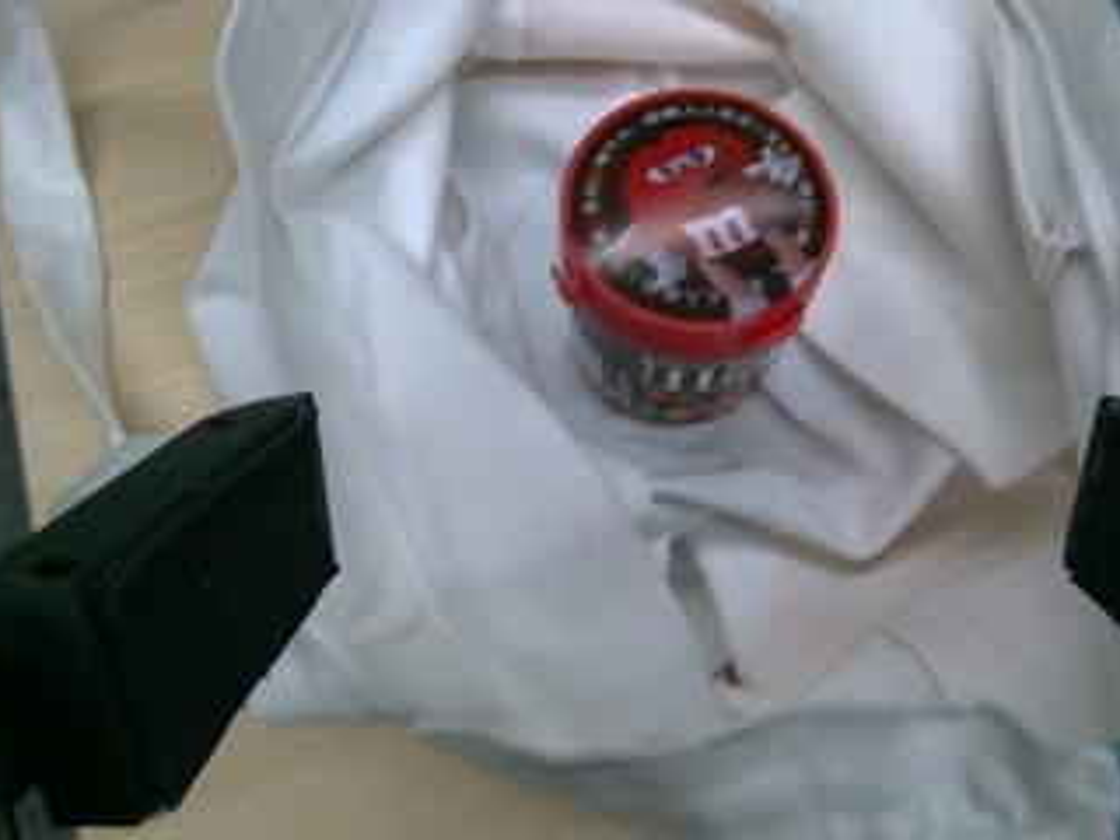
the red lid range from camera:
172 mm.
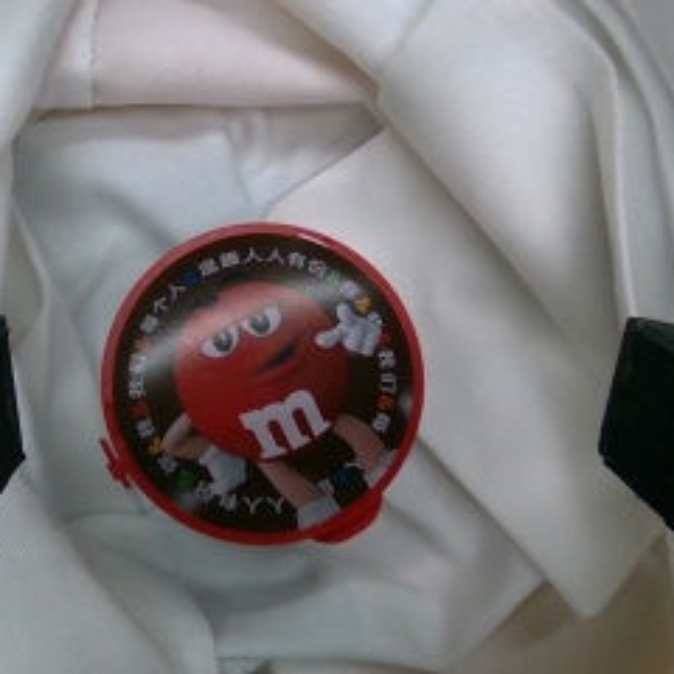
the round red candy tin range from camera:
119 mm.
